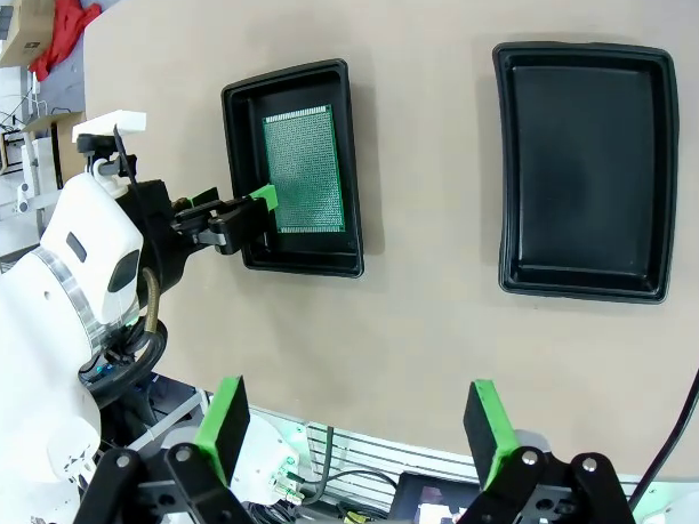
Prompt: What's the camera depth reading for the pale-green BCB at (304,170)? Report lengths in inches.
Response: Around 15.2 in

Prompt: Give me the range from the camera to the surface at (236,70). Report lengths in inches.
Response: Around 15.3 in

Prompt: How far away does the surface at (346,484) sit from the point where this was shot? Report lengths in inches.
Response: Around 27.4 in

